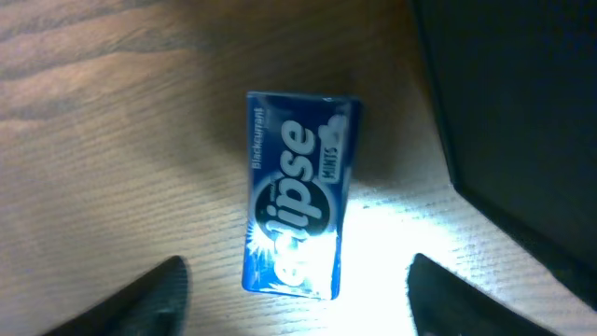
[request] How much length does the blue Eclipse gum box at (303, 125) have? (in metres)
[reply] 0.074 m or so.
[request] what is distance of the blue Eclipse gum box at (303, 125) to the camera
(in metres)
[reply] It's roughly 0.099 m from the lens.
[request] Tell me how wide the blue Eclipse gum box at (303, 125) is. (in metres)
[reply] Something like 0.033 m.
